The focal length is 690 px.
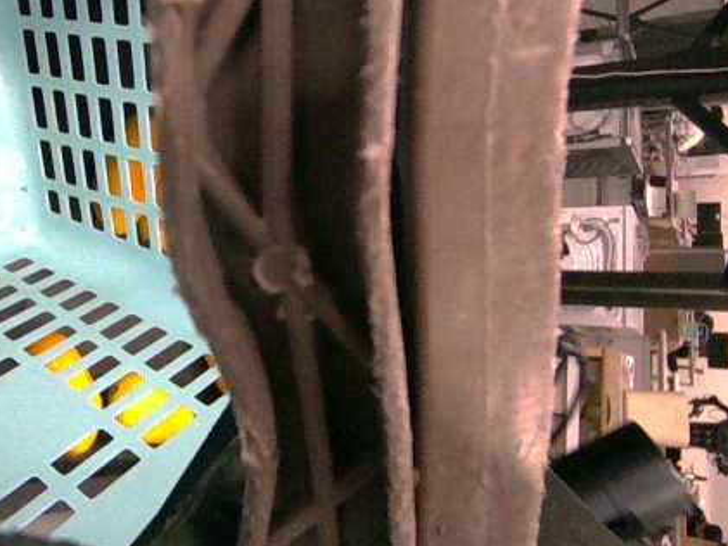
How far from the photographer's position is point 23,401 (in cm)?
26.0

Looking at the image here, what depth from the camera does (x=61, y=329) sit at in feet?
0.95

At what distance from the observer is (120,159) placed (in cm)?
29.9

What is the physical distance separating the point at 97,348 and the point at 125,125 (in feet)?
0.32

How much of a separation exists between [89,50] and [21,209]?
0.353 ft

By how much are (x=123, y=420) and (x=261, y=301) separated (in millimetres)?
205

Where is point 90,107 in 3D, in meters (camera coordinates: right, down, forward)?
(-0.121, -0.073, 0.292)

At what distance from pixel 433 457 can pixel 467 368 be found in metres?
0.01

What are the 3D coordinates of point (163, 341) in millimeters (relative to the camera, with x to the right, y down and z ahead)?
(-85, 29, 287)

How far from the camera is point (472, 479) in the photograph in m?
0.08

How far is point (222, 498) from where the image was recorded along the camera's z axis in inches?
3.06

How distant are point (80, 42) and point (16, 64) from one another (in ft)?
0.17

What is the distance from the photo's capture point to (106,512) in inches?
8.76

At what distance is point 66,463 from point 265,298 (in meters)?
0.20

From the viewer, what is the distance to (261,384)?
0.246 ft

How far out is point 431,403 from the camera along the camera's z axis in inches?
2.98

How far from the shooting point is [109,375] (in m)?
0.27

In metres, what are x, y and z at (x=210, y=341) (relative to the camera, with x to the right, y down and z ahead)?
(-0.017, 0.007, 0.074)
